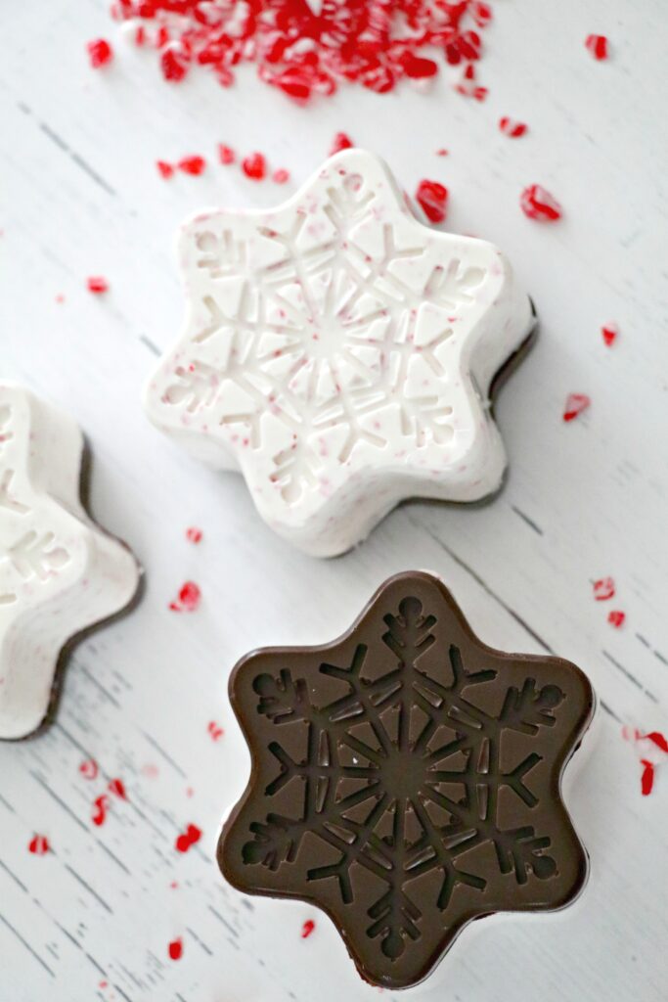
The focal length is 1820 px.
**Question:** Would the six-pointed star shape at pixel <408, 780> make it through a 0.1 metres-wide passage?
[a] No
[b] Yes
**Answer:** b

